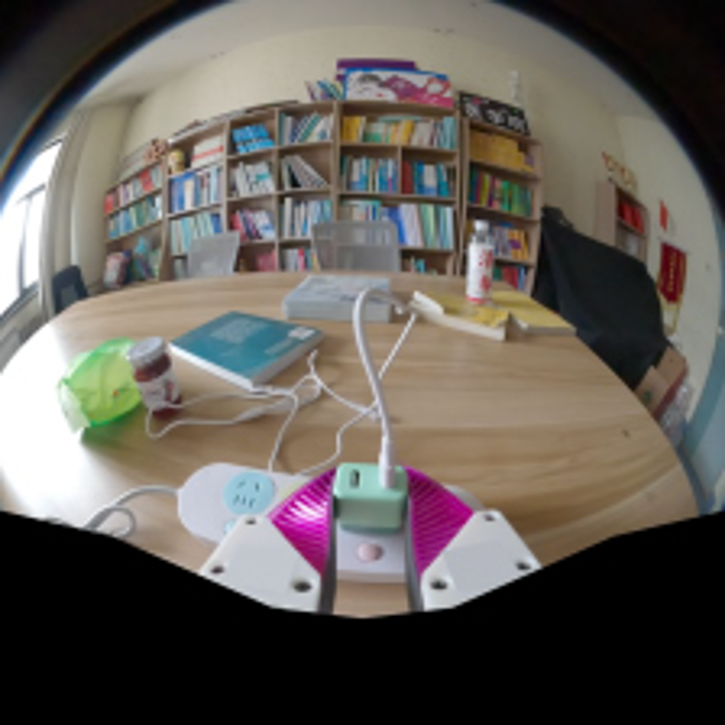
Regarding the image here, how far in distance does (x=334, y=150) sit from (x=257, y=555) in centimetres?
196.6

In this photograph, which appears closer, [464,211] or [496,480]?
[496,480]

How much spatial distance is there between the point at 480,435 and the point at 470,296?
43.2cm

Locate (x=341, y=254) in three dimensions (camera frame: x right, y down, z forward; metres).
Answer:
(-0.110, -0.548, 1.365)

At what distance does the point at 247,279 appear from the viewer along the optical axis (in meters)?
0.874

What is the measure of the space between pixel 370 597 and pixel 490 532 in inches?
4.87

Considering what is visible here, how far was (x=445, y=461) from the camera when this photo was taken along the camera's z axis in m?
0.255

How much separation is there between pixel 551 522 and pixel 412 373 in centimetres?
26.9

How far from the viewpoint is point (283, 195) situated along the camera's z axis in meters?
1.624

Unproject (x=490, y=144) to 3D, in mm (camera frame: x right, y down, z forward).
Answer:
(897, -1538, 1373)

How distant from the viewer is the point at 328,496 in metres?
0.118

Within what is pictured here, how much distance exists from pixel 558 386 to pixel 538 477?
0.661 ft

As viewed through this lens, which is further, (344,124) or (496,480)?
(344,124)

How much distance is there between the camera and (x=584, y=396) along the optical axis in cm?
33.6

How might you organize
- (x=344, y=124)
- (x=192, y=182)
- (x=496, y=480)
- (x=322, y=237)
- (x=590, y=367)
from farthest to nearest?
(x=192, y=182)
(x=344, y=124)
(x=322, y=237)
(x=590, y=367)
(x=496, y=480)

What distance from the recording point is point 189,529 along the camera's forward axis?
0.147 meters

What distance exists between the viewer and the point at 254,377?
34.5 centimetres

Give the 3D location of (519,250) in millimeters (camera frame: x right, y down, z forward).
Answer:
(1151, -819, 1737)

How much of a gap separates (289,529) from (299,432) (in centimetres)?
20.1

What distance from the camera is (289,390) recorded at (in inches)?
13.73

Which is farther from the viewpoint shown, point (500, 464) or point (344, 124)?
point (344, 124)

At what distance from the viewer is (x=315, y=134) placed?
141.3cm

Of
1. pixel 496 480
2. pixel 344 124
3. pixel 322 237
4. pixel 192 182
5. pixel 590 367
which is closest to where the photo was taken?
pixel 496 480
